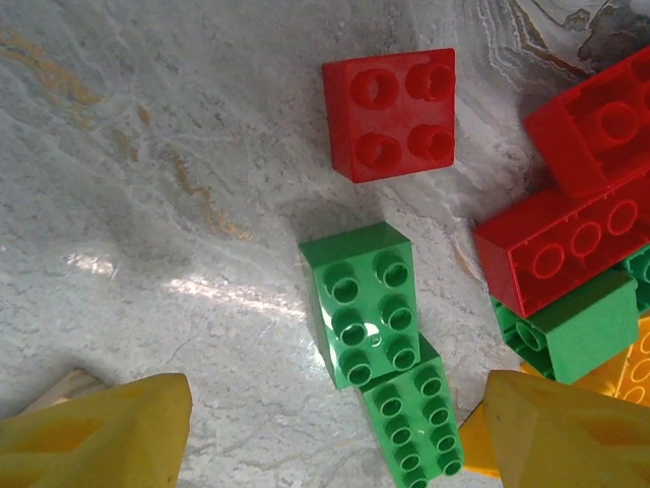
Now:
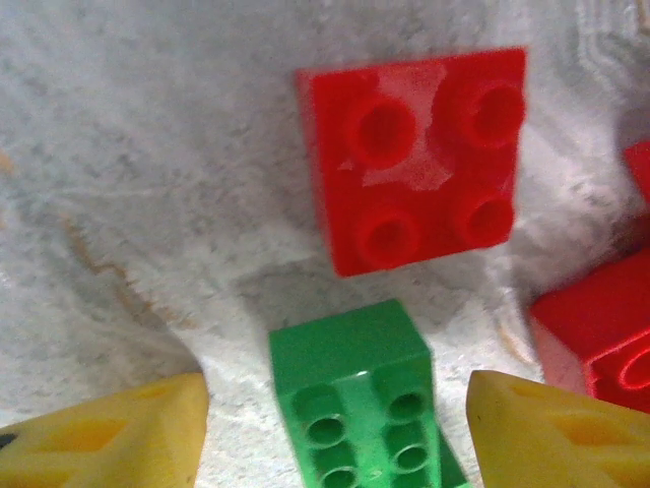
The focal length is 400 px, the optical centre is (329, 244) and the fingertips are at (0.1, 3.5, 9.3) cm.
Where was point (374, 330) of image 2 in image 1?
[372, 236]
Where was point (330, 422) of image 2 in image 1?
[347, 292]
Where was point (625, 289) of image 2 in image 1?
[532, 210]
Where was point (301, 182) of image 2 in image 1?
[323, 135]
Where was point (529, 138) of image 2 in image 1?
[464, 111]
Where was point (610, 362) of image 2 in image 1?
[525, 256]
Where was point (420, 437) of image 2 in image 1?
[406, 303]
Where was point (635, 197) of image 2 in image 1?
[535, 154]
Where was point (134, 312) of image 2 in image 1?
[211, 225]
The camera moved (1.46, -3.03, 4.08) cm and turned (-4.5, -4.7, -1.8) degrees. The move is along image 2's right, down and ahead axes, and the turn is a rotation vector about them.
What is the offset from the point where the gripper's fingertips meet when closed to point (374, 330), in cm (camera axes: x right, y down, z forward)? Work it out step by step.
In image 1: (372, 236)
Lens distortion: small
Without the rotation = (372, 236) rotated by (4.5, 4.7, 1.8) degrees = (407, 206)
Disparity in y = 206 − 330 = -124 px
Pixels from centre = 206 − 244 = -38 px
Depth = (focal length × move down − pixels from centre × move ahead) ÷ disparity = (400 × (-3.03) − (-38) × 4.08) ÷ (-124) = (-1212 − (-155.04)) ÷ (-124) = -1056.96 ÷ (-124) = 8.5 cm
Right of the camera = (x − centre x) × depth ÷ focal length = (374 − 329) × 8.5 ÷ 400 = 1.0 cm
Down from the camera = (y − centre y) × depth ÷ focal length = (330 − 244) × 8.5 ÷ 400 = 1.8 cm
From the fingertips = (right, down, depth) − fingertips = (1.0, 1.8, 8.5) − (0.1, 3.5, 9.3) = (0.9, -1.7, -0.8) cm
Between the fingers? no
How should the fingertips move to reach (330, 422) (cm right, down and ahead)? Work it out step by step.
In image 1: (347, 292)
Lens distortion: small
Without the rotation = (347, 292) rotated by (4.5, 4.7, 1.8) degrees = (379, 262)
Disparity in y = 262 − 422 = -160 px
Pixels from centre = 262 − 244 = 18 px
Depth = (focal length × move down − pixels from centre × move ahead) ÷ disparity = (400 × (-3.03) − 18 × 4.08) ÷ (-160) = (-1212 − 73.44) ÷ (-160) = -1285.44 ÷ (-160) = 8.0 cm
Right of the camera = (x − centre x) × depth ÷ focal length = (330 − 329) × 8.0 ÷ 400 = 0.0 cm
Down from the camera = (y − centre y) × depth ÷ focal length = (422 − 244) × 8.0 ÷ 400 = 3.6 cm
From the fingertips = (right, down, depth) − fingertips = (0.0, 3.6, 8.0) − (0.1, 3.5, 9.3) = (-0.1, 0.1, -1.3) cm
Between the fingers? yes
